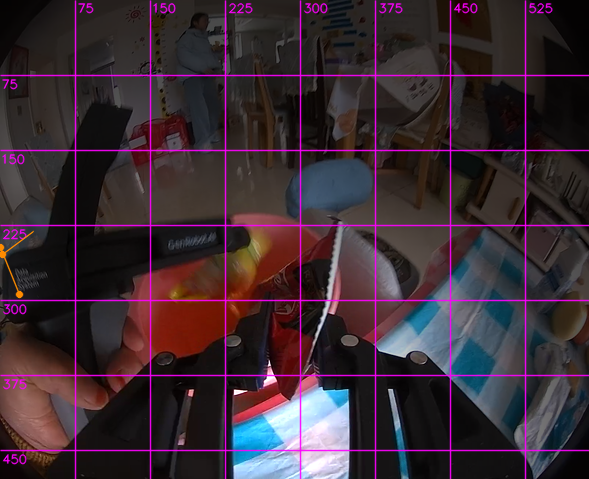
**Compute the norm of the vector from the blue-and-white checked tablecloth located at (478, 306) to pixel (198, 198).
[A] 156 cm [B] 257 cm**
A

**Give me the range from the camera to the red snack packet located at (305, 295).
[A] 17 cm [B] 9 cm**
B

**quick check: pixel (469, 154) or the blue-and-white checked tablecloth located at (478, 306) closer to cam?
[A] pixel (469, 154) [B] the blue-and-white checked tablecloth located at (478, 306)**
B

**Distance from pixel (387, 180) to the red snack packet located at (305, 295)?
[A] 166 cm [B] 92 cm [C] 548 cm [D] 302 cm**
A

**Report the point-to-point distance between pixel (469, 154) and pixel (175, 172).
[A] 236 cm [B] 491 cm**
A

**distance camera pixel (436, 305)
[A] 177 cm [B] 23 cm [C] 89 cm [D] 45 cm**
B

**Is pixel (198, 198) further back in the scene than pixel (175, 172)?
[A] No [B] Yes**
A

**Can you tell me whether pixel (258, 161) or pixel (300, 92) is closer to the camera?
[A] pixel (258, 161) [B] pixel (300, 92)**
B

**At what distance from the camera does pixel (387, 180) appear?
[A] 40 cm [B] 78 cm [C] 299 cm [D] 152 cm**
D

